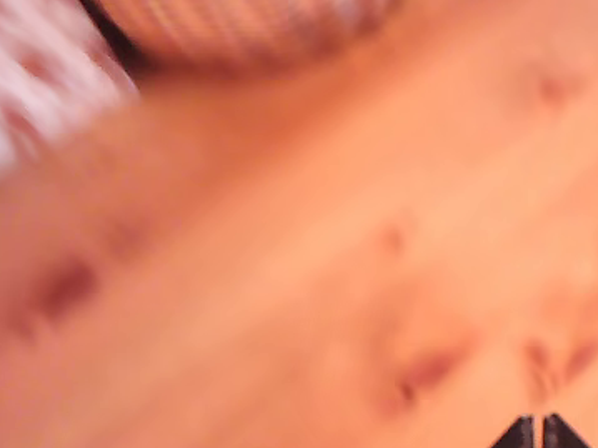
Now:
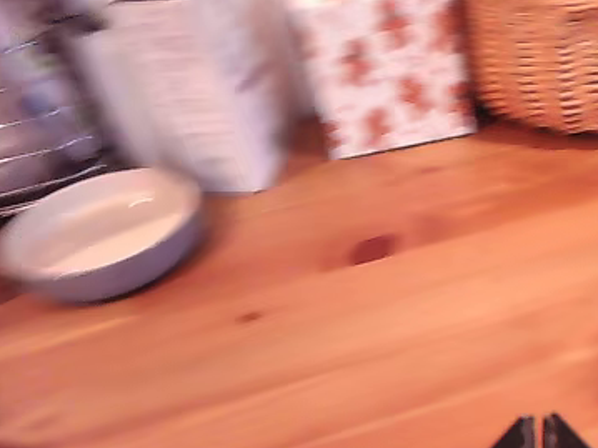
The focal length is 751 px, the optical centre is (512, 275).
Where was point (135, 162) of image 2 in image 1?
out of view
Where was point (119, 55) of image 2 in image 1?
out of view
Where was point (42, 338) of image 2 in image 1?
out of view
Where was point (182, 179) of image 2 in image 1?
out of view
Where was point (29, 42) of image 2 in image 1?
out of view
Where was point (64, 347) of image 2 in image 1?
out of view
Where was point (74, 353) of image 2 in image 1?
out of view
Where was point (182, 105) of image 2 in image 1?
out of view
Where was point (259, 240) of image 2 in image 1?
out of view
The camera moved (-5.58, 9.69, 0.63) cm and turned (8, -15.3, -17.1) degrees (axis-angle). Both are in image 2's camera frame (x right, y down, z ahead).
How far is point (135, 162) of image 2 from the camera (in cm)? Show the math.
Match in image 1: out of view, so can't triangulate
Estimated depth ~ 54.6 cm
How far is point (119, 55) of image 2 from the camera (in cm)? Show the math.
Match in image 1: out of view, so can't triangulate
Estimated depth ~ 48.6 cm
